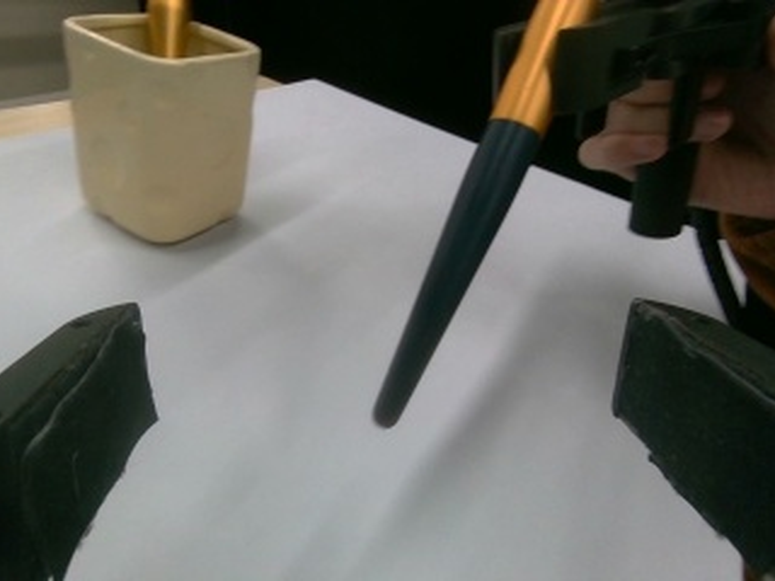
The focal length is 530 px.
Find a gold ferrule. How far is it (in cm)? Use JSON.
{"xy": [163, 30], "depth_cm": 29.3}
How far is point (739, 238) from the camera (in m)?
0.295
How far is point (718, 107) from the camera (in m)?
0.223
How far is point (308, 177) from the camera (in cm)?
42.7
